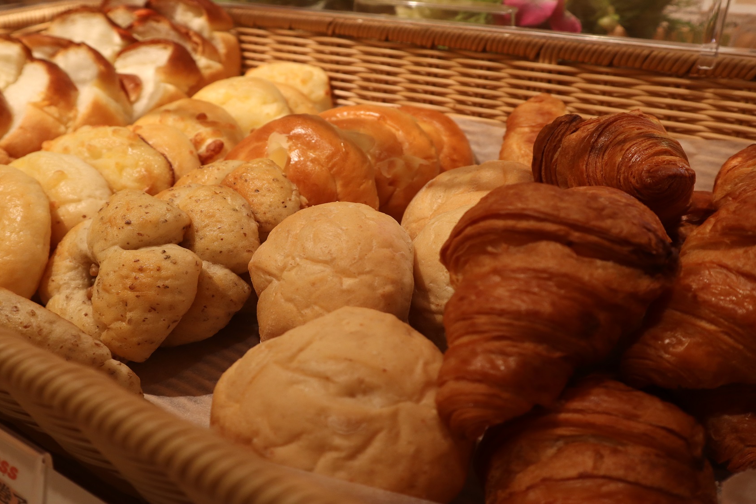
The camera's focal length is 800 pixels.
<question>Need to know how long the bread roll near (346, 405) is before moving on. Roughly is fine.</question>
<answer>84 mm.</answer>
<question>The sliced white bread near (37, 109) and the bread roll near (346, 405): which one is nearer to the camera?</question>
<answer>The bread roll.</answer>
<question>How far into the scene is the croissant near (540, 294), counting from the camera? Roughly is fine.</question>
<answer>250 mm.</answer>
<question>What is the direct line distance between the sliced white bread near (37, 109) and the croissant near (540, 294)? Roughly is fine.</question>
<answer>378 mm.</answer>
